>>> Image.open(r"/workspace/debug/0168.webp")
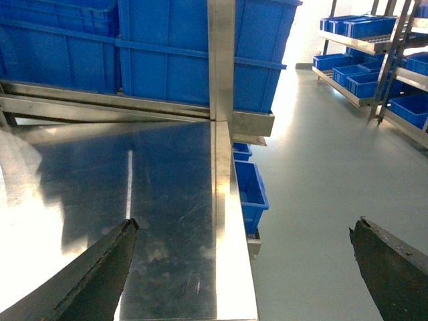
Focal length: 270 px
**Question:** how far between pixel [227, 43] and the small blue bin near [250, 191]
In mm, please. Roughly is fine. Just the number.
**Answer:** 782

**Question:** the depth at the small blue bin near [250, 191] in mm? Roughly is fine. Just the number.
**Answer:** 1296

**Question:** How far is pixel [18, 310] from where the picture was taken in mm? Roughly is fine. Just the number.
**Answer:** 62

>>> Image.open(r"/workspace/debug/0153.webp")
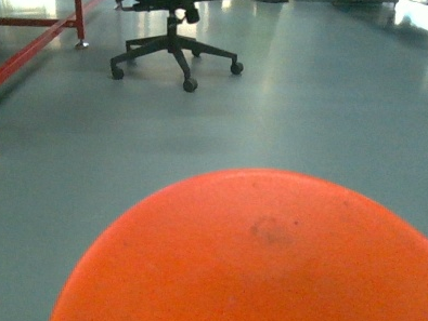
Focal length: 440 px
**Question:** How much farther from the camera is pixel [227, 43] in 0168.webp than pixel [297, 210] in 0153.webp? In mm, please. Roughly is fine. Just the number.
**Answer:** 556

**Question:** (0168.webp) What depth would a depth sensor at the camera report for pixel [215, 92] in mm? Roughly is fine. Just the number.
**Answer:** 715

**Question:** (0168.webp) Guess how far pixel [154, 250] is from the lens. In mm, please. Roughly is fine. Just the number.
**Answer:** 358

